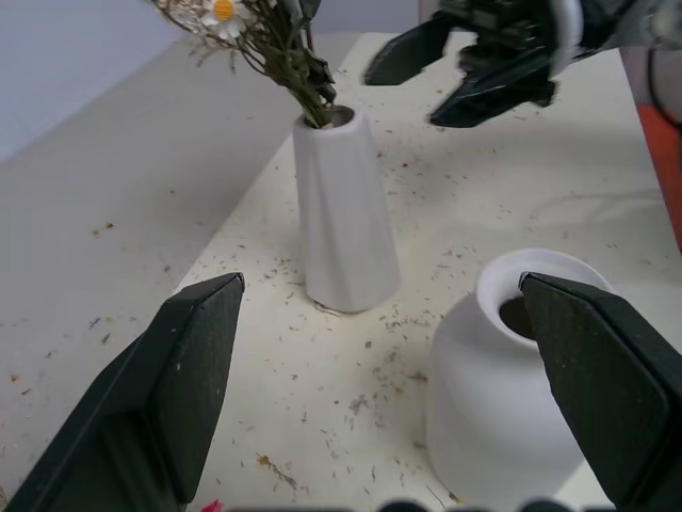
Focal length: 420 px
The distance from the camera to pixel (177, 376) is 66 mm.
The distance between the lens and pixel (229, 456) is 254 mm.
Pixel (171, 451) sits 64 mm from the camera.
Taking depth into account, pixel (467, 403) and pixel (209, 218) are 334 mm apart.
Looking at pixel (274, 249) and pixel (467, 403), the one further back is pixel (274, 249).
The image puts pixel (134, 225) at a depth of 430 mm.
